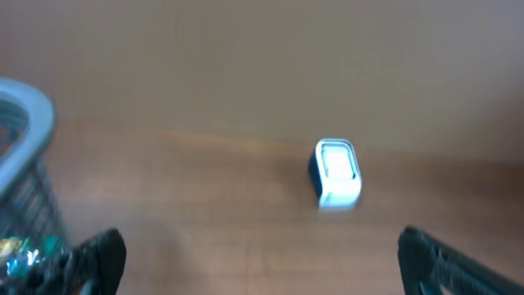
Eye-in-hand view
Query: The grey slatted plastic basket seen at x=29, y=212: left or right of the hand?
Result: Looks like left.
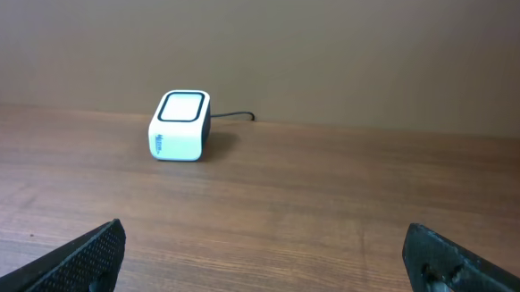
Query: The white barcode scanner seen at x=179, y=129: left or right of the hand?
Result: Looks like left.
